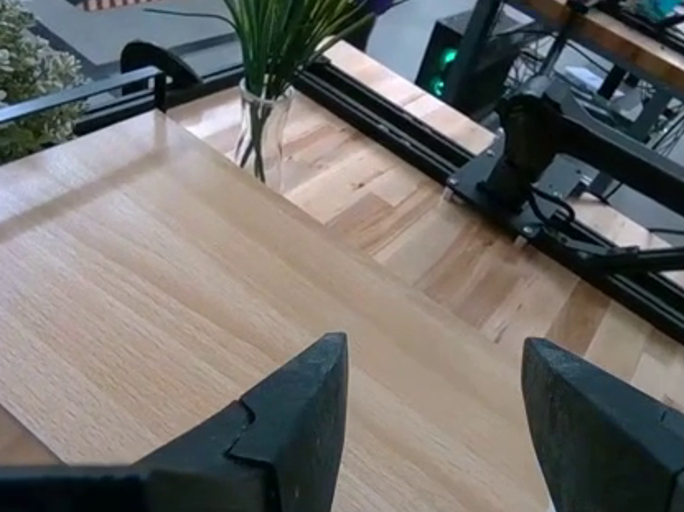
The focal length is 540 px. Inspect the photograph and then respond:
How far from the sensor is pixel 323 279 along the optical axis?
0.328 metres

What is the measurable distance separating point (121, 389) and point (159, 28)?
2633 millimetres

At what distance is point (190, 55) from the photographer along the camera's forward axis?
2445 mm

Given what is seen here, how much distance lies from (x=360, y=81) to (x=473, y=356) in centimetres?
59.5

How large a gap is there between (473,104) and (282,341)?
2.021 metres

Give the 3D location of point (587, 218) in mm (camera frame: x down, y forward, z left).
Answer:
(-52, 698, -334)

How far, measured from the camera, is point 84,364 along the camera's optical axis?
25.9 cm

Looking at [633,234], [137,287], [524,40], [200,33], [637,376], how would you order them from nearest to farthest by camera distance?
[137,287], [637,376], [633,234], [524,40], [200,33]

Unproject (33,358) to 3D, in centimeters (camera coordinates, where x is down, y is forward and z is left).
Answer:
(4.7, 25.7, 14.0)

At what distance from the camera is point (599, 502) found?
0.234ft

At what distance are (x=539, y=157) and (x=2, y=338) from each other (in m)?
0.525

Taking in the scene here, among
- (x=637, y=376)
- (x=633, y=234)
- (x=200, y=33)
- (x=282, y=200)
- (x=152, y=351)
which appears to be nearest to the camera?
(x=152, y=351)

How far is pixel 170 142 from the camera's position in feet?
1.261

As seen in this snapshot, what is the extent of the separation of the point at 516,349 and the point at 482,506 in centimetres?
28.8

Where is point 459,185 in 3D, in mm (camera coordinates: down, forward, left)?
(-88, 658, -147)

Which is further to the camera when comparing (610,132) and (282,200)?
(610,132)

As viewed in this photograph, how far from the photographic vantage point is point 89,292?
287mm

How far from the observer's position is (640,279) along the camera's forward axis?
0.607 m

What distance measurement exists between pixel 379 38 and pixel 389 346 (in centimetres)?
286.6

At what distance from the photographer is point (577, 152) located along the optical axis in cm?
56.2

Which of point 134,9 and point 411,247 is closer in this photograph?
point 411,247

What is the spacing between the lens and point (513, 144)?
0.595 meters
